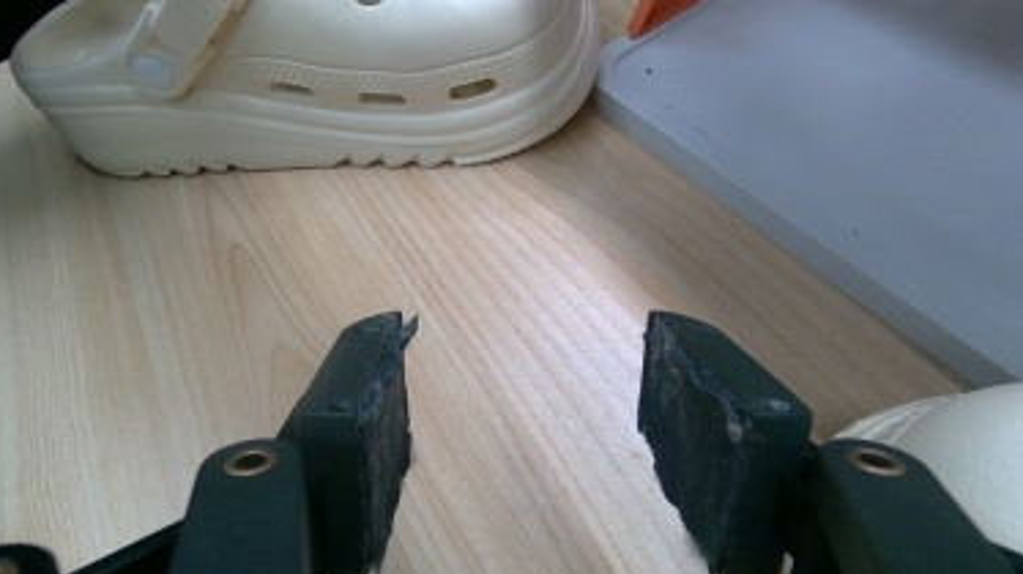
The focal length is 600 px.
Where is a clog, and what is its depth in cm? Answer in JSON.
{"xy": [179, 86], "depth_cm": 23.7}
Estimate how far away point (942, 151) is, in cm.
19.5
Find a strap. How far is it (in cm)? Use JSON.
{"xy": [165, 50], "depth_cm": 22.7}
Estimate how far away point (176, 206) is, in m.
0.270
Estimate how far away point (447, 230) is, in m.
0.230
